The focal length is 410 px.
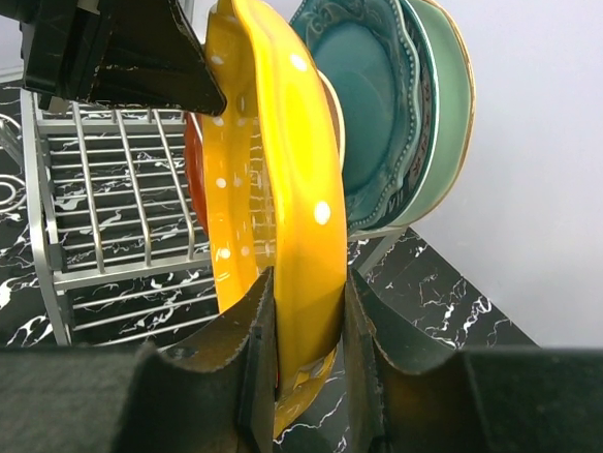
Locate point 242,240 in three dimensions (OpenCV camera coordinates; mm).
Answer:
(-39, 9, 266)

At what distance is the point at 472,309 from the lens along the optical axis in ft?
2.070

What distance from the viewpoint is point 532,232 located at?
0.556 m

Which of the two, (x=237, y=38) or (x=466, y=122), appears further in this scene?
(x=466, y=122)

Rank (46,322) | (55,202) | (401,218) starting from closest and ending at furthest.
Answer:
(401,218)
(46,322)
(55,202)

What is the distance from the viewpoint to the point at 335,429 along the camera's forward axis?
45.8 centimetres

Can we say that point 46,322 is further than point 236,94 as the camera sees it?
Yes

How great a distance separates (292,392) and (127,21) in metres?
0.162

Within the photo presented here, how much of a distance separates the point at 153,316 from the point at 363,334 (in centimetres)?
43.3

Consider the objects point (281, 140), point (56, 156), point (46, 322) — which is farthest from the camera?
point (56, 156)

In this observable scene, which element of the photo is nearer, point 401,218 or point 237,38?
point 237,38

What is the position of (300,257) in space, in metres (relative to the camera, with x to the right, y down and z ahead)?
(0.000, 0.008, 0.112)

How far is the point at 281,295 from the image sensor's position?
0.114 metres

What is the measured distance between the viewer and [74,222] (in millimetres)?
507

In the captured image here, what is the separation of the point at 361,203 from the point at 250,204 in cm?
9.6

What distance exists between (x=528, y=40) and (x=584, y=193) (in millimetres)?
200

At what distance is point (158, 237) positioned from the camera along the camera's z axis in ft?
1.745

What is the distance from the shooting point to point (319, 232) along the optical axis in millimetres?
115

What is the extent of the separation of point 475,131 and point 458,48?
303 mm

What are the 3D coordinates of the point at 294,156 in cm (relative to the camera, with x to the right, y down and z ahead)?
(-0.2, -1.9, 11.3)

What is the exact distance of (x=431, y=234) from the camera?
67.6 centimetres

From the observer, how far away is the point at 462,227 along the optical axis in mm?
630

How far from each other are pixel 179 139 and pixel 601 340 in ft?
2.288
